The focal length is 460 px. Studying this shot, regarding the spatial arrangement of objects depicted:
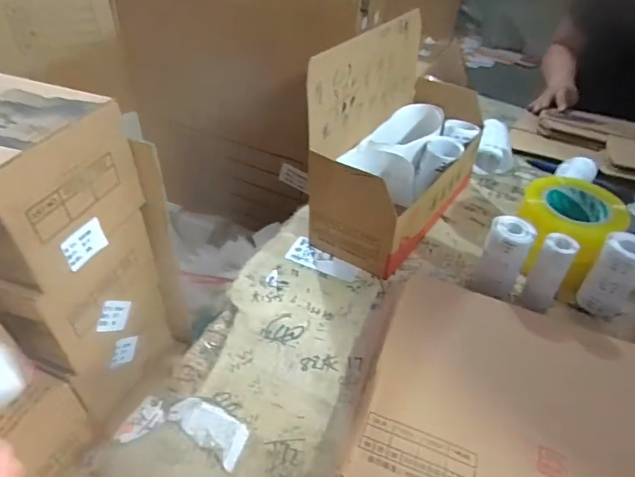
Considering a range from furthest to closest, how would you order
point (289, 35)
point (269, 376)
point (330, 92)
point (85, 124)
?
1. point (289, 35)
2. point (330, 92)
3. point (269, 376)
4. point (85, 124)

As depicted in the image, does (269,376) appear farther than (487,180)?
No

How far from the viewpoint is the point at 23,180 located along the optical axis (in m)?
0.315

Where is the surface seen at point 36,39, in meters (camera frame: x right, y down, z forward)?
(-1.470, -1.044, 2.371)

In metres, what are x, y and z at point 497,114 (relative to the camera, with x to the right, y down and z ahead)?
(0.429, -0.297, 1.096)

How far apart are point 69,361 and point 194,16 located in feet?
3.250

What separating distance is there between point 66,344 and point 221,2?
100.6 cm

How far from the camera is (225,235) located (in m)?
1.041

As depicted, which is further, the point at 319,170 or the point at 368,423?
the point at 319,170

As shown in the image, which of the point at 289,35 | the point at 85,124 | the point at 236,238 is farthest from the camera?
the point at 289,35

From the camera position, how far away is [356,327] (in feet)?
1.825

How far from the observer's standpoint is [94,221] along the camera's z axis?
1.268 ft

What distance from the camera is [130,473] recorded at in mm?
421

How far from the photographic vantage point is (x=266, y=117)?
1.285 meters

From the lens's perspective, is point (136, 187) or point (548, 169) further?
point (548, 169)

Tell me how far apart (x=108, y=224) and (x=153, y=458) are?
22.0 cm

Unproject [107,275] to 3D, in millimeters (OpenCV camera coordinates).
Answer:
(-195, 35, 425)

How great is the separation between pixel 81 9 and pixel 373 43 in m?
2.451

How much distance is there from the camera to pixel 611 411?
529mm

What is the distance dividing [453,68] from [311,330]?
136.4cm

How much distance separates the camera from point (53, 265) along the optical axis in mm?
358

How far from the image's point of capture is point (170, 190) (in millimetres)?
1296

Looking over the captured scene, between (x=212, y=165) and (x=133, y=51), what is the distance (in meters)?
0.351
